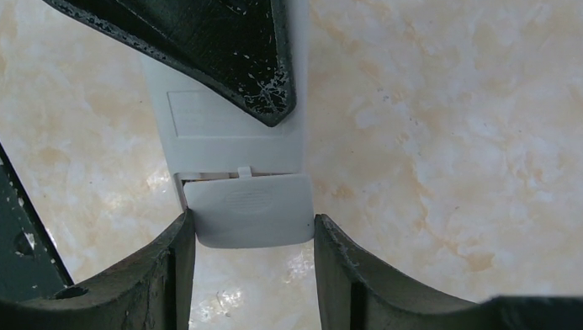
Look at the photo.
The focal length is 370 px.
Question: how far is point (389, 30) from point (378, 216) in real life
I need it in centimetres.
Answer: It comes to 13.2 cm.

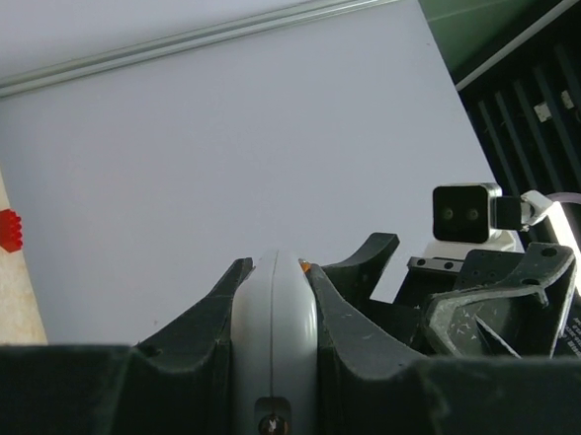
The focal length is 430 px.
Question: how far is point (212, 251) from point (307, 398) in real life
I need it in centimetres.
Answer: It comes to 76.2 cm.

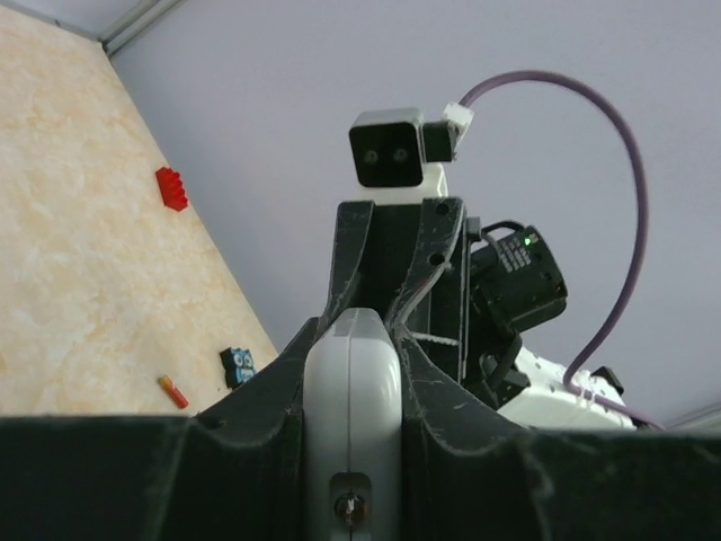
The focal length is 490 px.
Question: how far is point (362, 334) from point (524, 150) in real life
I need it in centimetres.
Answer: It comes to 72.6 cm.

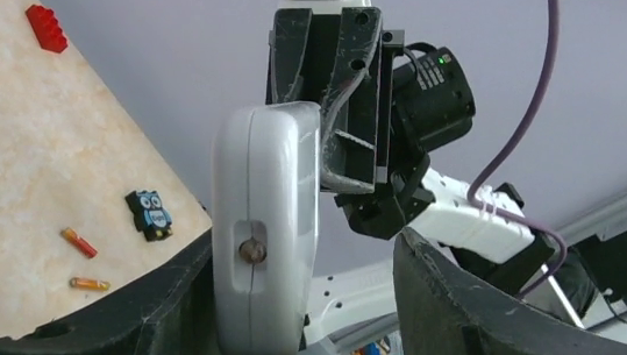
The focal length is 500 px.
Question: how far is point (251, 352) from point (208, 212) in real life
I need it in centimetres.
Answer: It comes to 77.7 cm.

